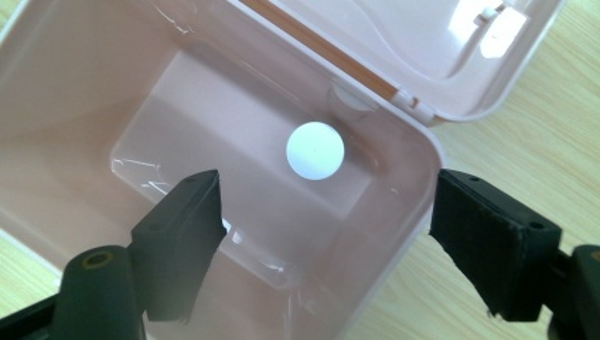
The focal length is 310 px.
(1) The white cap at pixel (316, 150) — depth (centimetres)?
Solution: 21.0
(2) The spot at (388, 121) — depth (centimetres)?
Solution: 15.3
(3) The spot at (244, 289) — depth (centimetres)?
Solution: 26.2
(4) The spot at (504, 70) — depth (centimetres)?
Solution: 16.0
(5) The spot at (428, 37) — depth (centimetres)?
Solution: 17.3
(6) The spot at (300, 140) — depth (centimetres)?
Solution: 21.1
(7) distance from camera to the spot at (27, 291) (centimetres)?
Solution: 28.2
